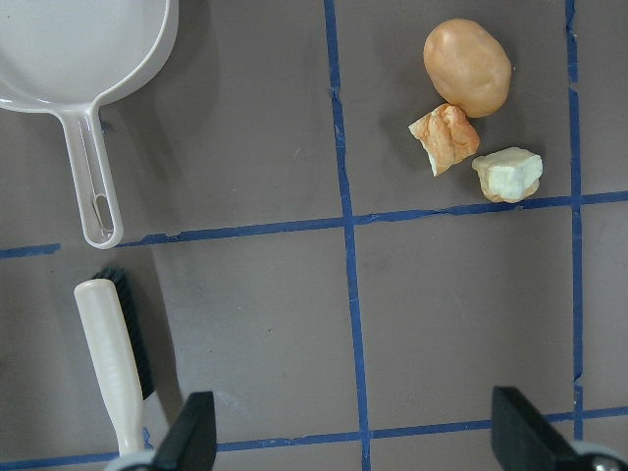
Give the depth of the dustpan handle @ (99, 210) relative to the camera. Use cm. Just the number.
41.2
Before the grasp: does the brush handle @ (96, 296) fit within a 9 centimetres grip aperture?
yes
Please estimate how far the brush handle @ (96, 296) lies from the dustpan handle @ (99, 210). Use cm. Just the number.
8.6
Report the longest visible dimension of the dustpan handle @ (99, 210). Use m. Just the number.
0.127
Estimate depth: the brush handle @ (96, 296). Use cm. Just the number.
43.6
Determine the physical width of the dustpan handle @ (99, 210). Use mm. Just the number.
31
